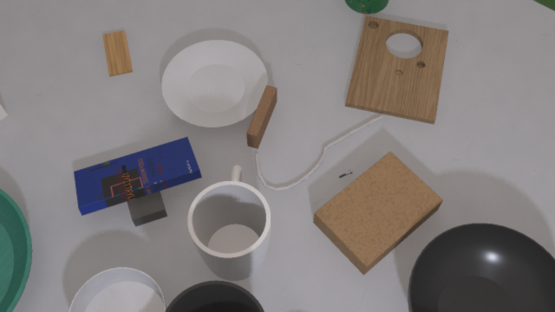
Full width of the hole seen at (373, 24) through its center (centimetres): 1.5 cm
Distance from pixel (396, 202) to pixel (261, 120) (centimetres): 19.7 cm
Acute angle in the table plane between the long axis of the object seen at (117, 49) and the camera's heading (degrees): 14°
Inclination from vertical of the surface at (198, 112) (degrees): 64°
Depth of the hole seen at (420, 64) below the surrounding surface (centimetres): 0.8 cm
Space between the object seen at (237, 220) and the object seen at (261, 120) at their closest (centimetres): 6.3 cm
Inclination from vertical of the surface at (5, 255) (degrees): 90°
